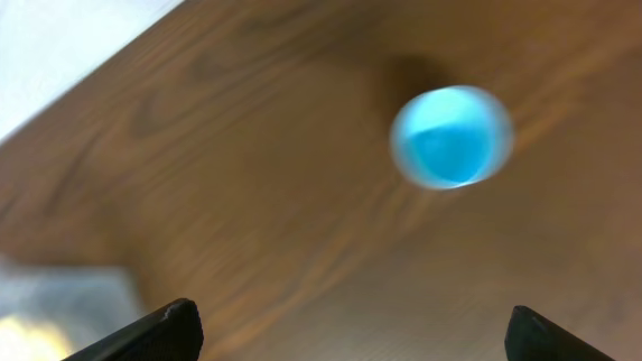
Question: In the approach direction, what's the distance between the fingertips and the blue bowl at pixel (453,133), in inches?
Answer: 10.6 inches

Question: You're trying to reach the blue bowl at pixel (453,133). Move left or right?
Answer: right

